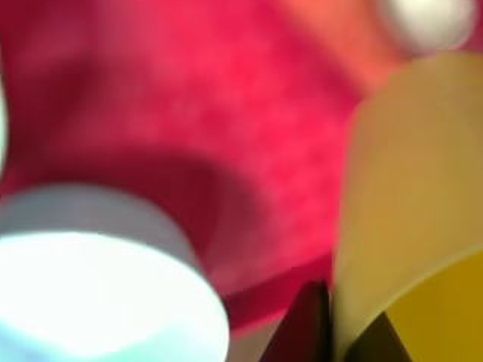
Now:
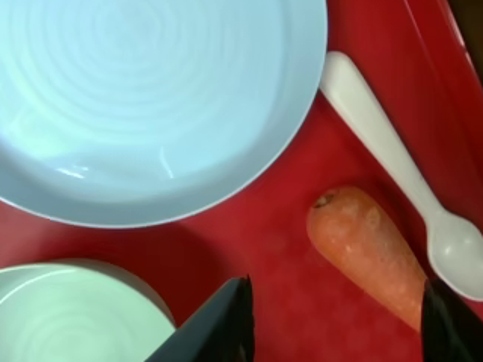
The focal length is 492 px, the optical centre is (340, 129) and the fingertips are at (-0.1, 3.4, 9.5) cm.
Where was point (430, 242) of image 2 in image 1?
out of view
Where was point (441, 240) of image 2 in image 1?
out of view
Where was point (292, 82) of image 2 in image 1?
out of view
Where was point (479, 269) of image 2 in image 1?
[443, 1]
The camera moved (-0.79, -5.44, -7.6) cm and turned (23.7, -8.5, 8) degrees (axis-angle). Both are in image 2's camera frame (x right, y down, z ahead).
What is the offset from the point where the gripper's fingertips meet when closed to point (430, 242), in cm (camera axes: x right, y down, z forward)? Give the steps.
Match in image 1: out of view, so can't triangulate
Depth ≈ 26.1 cm
Right of the camera = (x − centre x) × depth ÷ focal length = (430 − 340) × 26.1 ÷ 492 = 4.8 cm
Down from the camera = (y − centre y) × depth ÷ focal length = (242 − 129) × 26.1 ÷ 492 = 6.0 cm
Offset = (right, down, depth) − fingertips = (4.8, 6.0, 26.1) − (-0.1, 3.4, 9.5) = (4.9, 2.6, 16.6) cm
Between the fingers? no
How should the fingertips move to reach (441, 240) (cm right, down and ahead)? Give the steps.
Match in image 1: out of view, so can't triangulate
Depth ≈ 26.2 cm
Right of the camera = (x − centre x) × depth ÷ focal length = (441 − 340) × 26.2 ÷ 492 = 5.4 cm
Down from the camera = (y − centre y) × depth ÷ focal length = (240 − 129) × 26.2 ÷ 492 = 5.9 cm
Offset = (right, down, depth) − fingertips = (5.4, 5.9, 26.2) − (-0.1, 3.4, 9.5) = (5.5, 2.5, 16.7) cm
Between the fingers? no
